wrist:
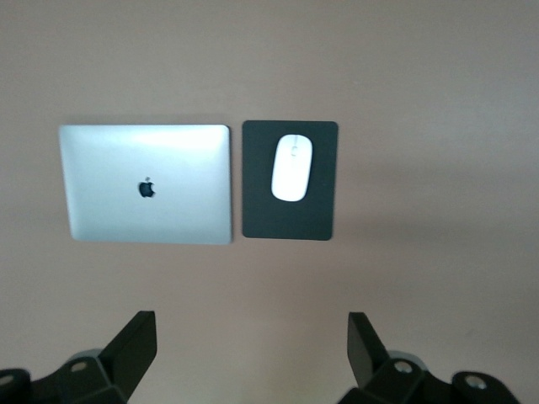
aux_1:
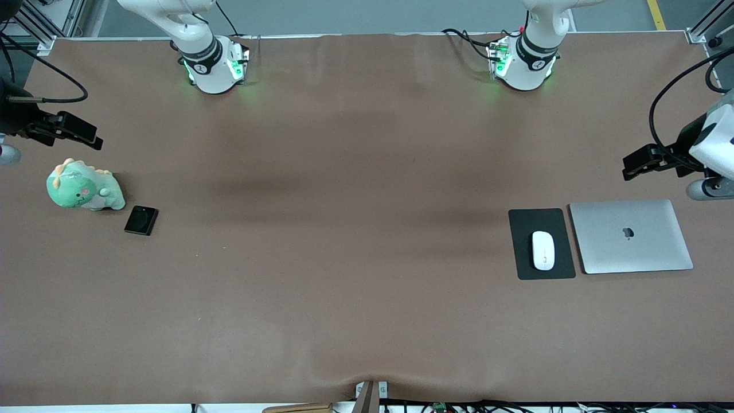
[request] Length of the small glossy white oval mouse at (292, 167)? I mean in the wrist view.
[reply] 4 inches.
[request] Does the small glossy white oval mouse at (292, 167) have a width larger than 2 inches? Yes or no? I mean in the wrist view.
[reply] Yes.
